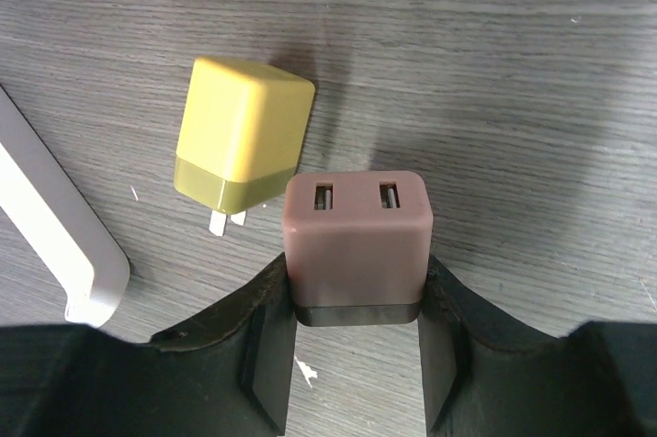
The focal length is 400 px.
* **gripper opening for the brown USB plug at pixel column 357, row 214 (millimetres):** 39
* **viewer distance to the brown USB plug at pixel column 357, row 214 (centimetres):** 10
